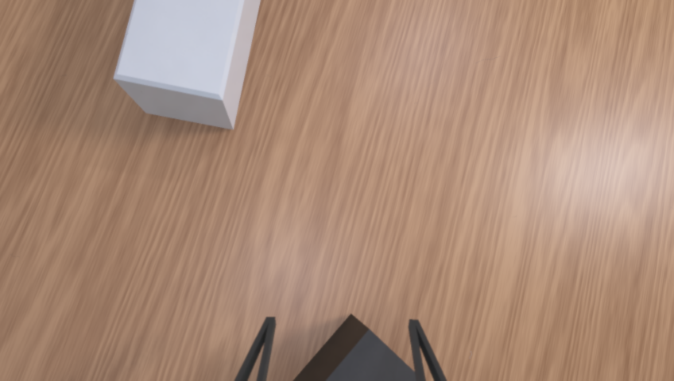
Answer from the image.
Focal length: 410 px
Input: Find the depth of the block at (187, 58). Answer in metres.
Output: approximately 0.153 metres
Input: Quick one: depth of pixel (567, 224)? Answer in metres.
Output: approximately 0.209 metres
Input: Could you estimate how far pixel (1, 104) is from the camera? Answer in metres.
Output: approximately 0.179 metres
Input: Compute the depth of pixel (144, 188) in camera coordinates. Answer in metres.
Output: approximately 0.182 metres
Input: Could you estimate how far pixel (332, 282) is from the camera? Answer in metres.
Output: approximately 0.188 metres
Input: Pixel (187, 197) is how far from the camera? Answer in metres.
Output: approximately 0.184 metres
Input: What's the distance to pixel (74, 128) from the camera position? Answer in metres.
Output: approximately 0.182 metres
Input: Tell me the distance from the camera to pixel (63, 276). Answer in metres.
Output: approximately 0.172 metres
